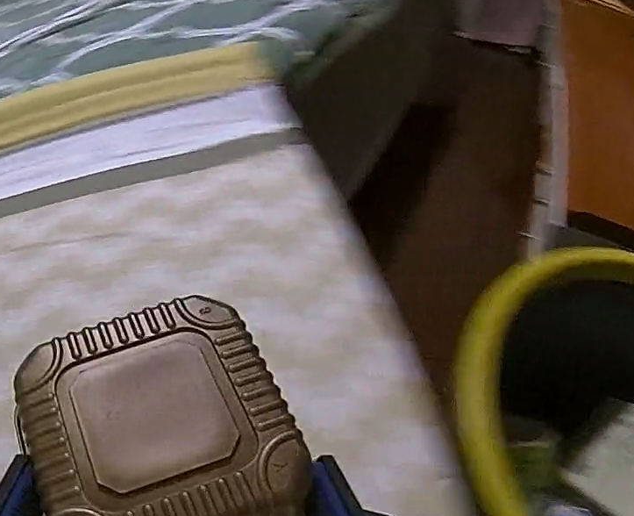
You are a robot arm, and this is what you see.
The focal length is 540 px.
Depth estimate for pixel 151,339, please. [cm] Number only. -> 12.3
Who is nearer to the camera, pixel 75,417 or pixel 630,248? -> pixel 75,417
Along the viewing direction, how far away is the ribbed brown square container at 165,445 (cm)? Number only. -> 10.5
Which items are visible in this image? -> A brown ribbed square object, dark blue gripper fingers, a pale patterned surface, green patterned fabric, a yellow-rimmed bin and a dark floor are visible.
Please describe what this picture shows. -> A brown, square object with ribbed edges is held at the bottom of the view above a pale patterned surface, with a green patterned fabric behind it and a yellow-rimmed bin to the right.
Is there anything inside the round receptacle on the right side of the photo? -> Yes, there is.
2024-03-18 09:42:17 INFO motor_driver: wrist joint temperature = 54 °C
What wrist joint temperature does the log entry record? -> 54 °C
